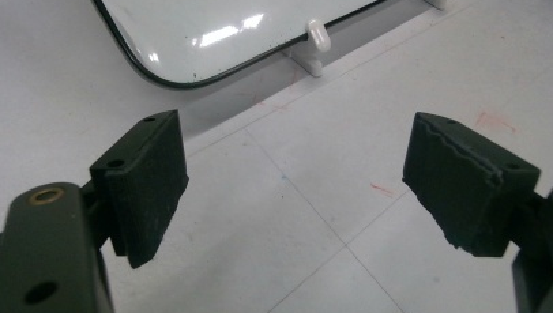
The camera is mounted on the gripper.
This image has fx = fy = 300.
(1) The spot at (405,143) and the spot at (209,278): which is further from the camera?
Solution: the spot at (405,143)
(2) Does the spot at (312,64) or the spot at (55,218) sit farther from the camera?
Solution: the spot at (312,64)
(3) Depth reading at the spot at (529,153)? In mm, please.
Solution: 200mm
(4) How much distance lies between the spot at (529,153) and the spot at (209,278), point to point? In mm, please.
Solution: 222mm
